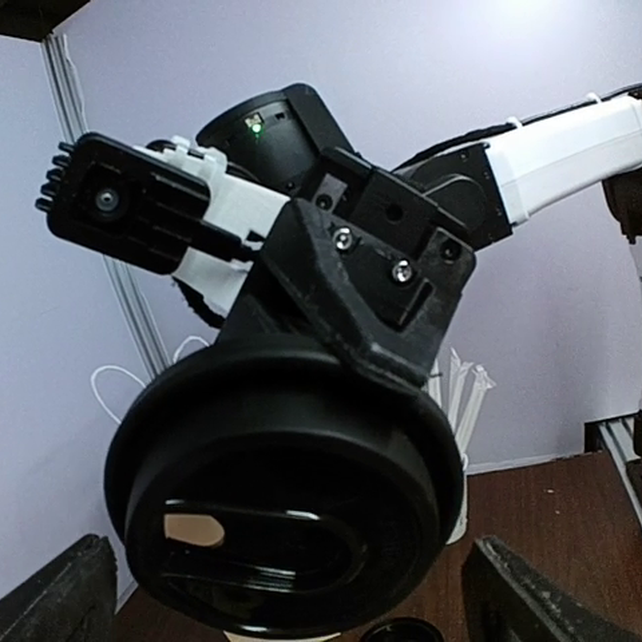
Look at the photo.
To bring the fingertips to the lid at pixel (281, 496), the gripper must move 2 mm to the left, 25 mm up and 2 mm back.
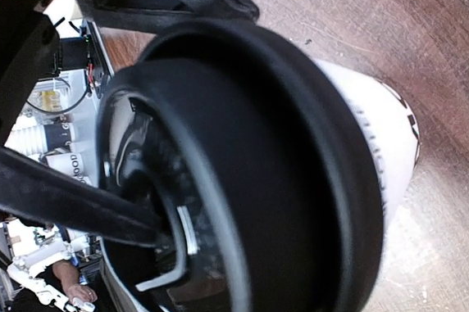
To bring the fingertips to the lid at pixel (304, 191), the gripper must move 7 mm to the right, 67 mm up and 29 mm back.
